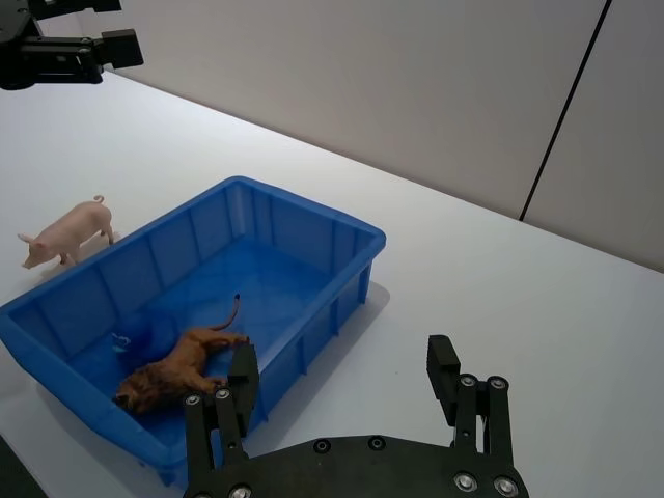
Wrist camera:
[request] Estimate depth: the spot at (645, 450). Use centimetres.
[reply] around 29.0 cm
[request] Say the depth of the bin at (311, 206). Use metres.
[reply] around 0.385 m
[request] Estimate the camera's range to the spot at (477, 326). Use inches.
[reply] around 14.8 in
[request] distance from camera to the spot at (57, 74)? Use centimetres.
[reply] around 22.5 cm
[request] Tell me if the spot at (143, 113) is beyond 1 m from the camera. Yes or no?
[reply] no
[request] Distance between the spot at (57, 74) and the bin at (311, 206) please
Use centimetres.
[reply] around 21.6 cm
